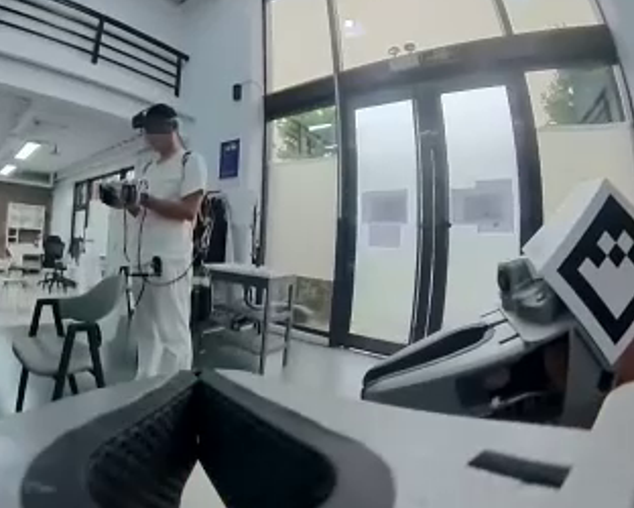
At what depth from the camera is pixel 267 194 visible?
11.582 ft

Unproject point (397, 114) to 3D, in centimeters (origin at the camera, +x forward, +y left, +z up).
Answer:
(290.5, -81.8, 127.4)

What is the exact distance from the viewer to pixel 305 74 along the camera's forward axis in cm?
329.7

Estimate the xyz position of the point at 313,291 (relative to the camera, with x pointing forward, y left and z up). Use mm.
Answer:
(3352, 25, -394)

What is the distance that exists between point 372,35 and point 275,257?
2.609m

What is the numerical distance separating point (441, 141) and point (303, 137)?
1.417 m

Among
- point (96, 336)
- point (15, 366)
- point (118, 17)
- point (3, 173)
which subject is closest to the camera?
point (96, 336)

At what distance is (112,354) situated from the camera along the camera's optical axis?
208.4cm

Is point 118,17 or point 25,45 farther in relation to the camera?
point 118,17

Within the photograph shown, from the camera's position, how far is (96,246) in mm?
4571

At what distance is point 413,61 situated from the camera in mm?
2689

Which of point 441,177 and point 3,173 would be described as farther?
point 3,173

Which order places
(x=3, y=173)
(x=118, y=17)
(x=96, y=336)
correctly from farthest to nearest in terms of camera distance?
(x=3, y=173), (x=118, y=17), (x=96, y=336)

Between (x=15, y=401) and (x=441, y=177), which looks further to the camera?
(x=441, y=177)

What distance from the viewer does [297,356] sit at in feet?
9.121

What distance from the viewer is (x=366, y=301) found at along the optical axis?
307.7cm

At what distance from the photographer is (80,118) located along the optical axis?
2.970 meters

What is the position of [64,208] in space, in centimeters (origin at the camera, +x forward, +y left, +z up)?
(465.0, 494.6, 86.8)

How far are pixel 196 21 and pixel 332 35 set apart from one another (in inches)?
85.07

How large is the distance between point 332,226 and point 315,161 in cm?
71.7

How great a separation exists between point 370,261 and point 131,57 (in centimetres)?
365.5

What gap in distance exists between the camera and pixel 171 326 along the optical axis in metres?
1.439

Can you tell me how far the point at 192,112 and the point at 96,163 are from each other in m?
2.677
